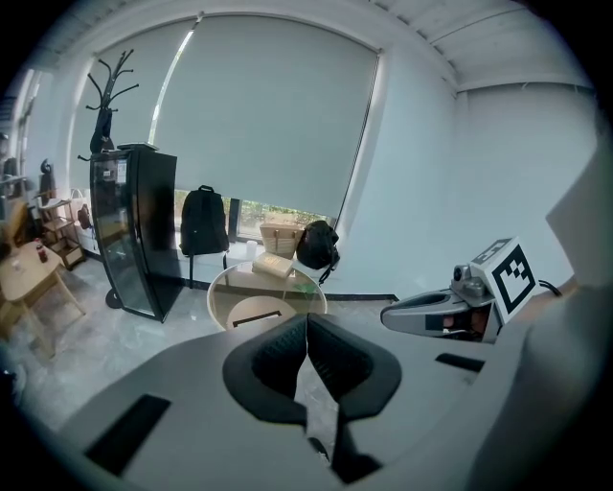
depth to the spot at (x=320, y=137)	102.1 centimeters.
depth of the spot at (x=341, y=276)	133.3 centimeters.
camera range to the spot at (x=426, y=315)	12.6 centimeters.
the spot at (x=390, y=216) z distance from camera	117.3 centimeters.
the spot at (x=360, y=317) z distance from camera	133.3 centimeters.
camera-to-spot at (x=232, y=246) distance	118.3 centimeters.
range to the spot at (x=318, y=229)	109.6 centimeters.
